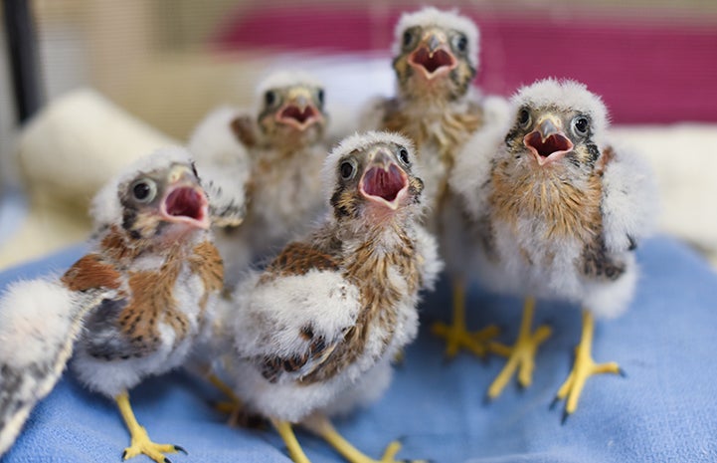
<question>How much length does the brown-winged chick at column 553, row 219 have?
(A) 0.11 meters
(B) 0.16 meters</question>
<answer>(B) 0.16 meters</answer>
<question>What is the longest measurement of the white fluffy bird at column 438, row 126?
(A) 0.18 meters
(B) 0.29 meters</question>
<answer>(A) 0.18 meters</answer>
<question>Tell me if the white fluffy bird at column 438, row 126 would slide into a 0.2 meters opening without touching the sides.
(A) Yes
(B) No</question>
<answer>(A) Yes</answer>
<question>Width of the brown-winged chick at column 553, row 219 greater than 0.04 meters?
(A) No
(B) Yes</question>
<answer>(B) Yes</answer>
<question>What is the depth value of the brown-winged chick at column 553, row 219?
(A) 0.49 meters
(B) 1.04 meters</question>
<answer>(A) 0.49 meters</answer>
